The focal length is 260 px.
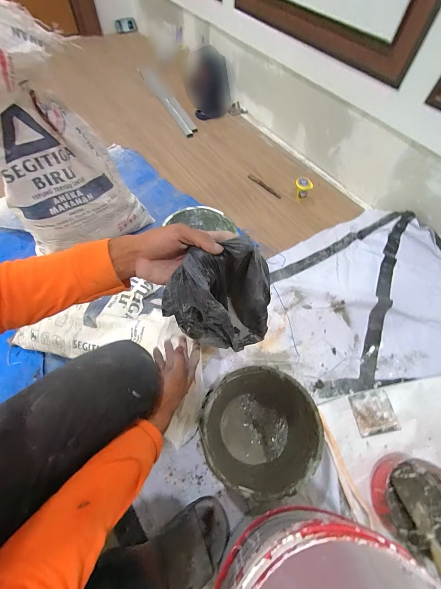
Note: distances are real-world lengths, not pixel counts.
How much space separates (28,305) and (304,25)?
1.58 metres

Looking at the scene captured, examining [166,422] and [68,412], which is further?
[166,422]

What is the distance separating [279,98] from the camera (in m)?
1.43

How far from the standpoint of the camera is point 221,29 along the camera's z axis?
1.48 meters

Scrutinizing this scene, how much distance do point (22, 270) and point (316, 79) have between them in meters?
1.47

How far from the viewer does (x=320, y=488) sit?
2.071 feet

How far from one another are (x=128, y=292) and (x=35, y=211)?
0.39 meters

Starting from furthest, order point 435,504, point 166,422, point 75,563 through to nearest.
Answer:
1. point 435,504
2. point 166,422
3. point 75,563

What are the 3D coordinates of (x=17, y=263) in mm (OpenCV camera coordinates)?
(-288, -43, 369)

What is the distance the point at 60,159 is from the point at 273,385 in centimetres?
86.7

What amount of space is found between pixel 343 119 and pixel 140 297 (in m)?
1.19

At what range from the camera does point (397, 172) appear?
3.426 ft

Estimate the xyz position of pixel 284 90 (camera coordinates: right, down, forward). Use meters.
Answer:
(0.342, -1.079, 1.377)

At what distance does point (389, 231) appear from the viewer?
1065mm

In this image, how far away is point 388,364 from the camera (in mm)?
818

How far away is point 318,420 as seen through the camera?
56.5 centimetres

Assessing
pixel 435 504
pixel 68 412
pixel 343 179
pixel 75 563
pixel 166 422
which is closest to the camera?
pixel 75 563

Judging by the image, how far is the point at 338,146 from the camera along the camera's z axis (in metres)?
1.24

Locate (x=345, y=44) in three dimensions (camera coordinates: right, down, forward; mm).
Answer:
(512, -1021, 1063)

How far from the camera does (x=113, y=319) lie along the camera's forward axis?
0.68m

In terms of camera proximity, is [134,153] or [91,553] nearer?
[91,553]

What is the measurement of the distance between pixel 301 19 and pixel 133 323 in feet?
4.87
